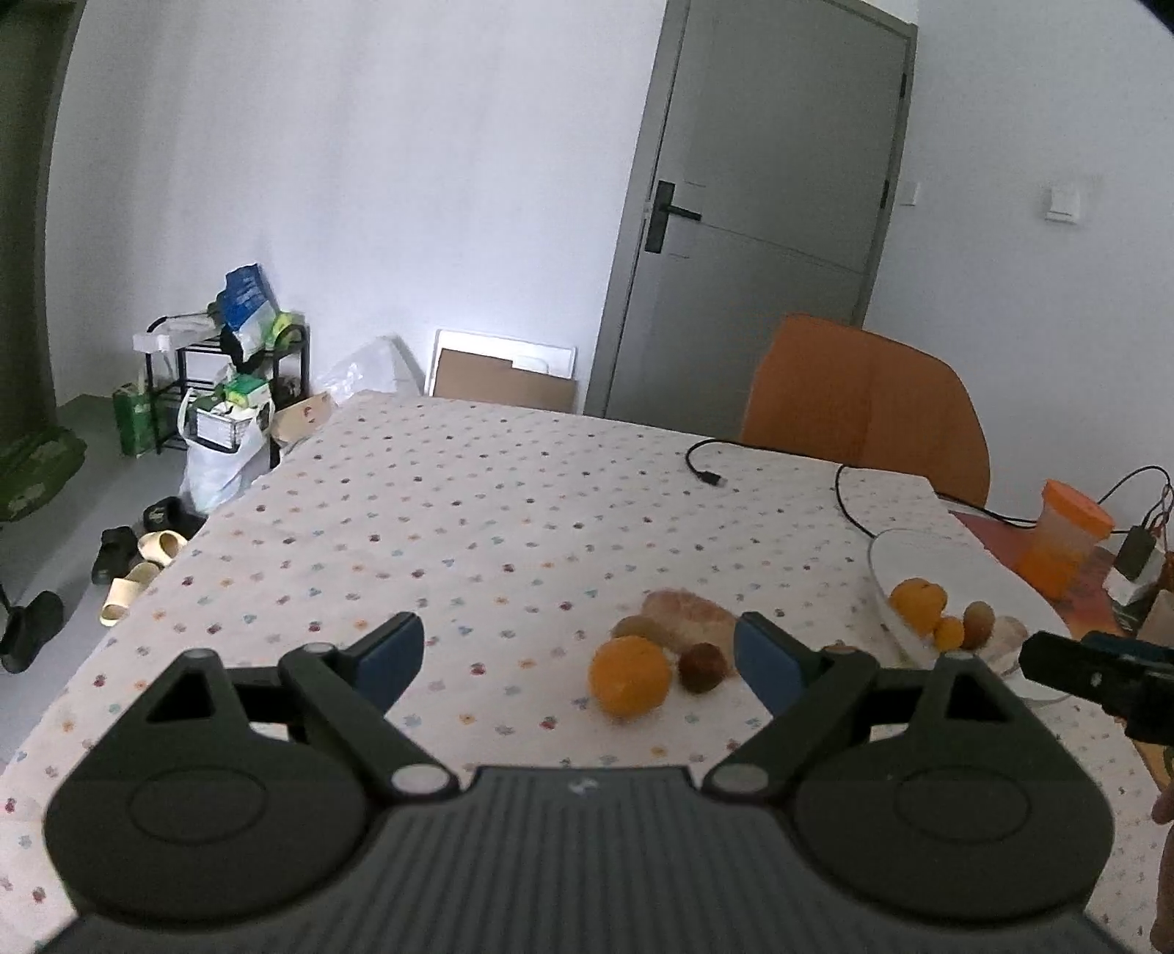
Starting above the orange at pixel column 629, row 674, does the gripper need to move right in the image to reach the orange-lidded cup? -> yes
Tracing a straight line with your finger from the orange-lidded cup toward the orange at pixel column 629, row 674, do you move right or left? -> left
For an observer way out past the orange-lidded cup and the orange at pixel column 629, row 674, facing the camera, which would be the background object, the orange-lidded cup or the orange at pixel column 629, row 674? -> the orange
